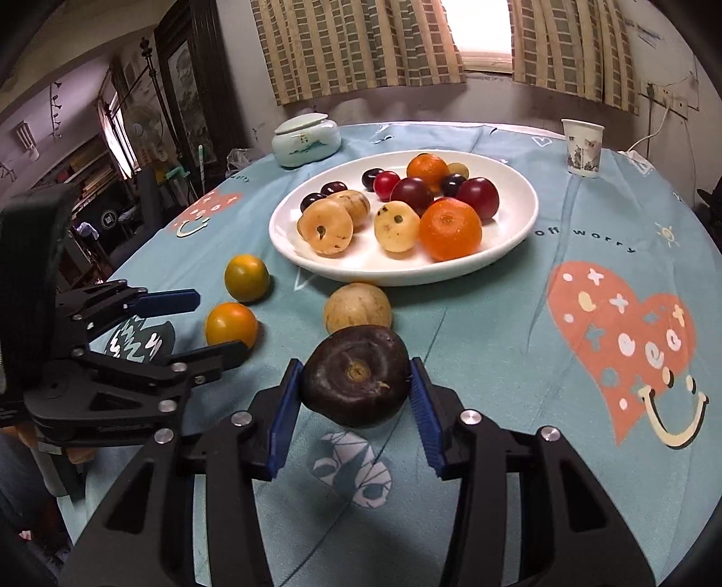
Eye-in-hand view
**Question:** quick check: the spot at pixel 489,159 or the white plate near 510,246 closer to cam? Tell me briefly.
**Answer:** Looks like the white plate near 510,246.

**Question:** closer one? the spot at pixel 372,490 / the spot at pixel 540,303
Answer in a sentence.
**Answer:** It looks like the spot at pixel 372,490 is nearer.

**Question:** How far away from the viewer does the spot at pixel 280,365 sit, in centimeters? Answer in a sentence.
**Answer:** I'd estimate 17.2 cm.

**Question:** Compute the depth of the blue tablecloth near 519,316 in camera coordinates. Use centimeters. Answer in a sentence.
**Answer:** I'd say 15.6 cm.

**Question:** Find the depth of the spot at pixel 367,81. Use centimeters. Answer in a sentence.
**Answer:** It's about 82.3 cm away.

**Question:** Depth-wise, which is further back, the spot at pixel 535,177 or the spot at pixel 418,131? Tell me briefly.
**Answer:** The spot at pixel 418,131, I'd say.

**Question:** If I drew a straight line from the blue tablecloth near 519,316 to the white plate near 510,246, how long would it be, in centimeters? Answer in a sentence.
**Answer:** It comes to 4.5 cm.

**Question:** Length of the straight line joining the spot at pixel 489,159 and the spot at pixel 367,81, in centimeters? Tell me briefly.
**Answer:** 86.8 cm or so.

